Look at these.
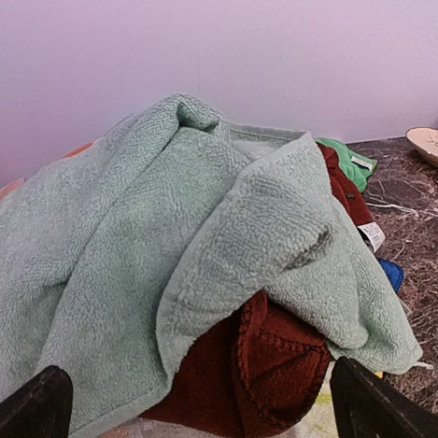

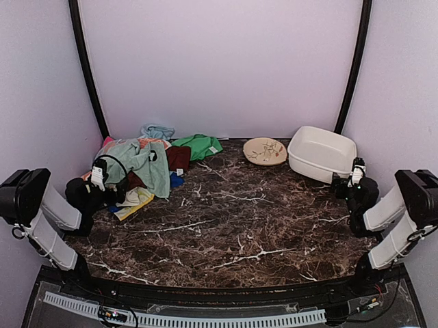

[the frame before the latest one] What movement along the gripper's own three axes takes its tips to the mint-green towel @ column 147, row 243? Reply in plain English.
Estimate: 2.4 centimetres left, 1.8 centimetres up and 6.2 centimetres forward.

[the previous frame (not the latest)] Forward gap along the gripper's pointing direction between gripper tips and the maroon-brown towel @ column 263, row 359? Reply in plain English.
Roughly 4.6 centimetres ahead of the tips.

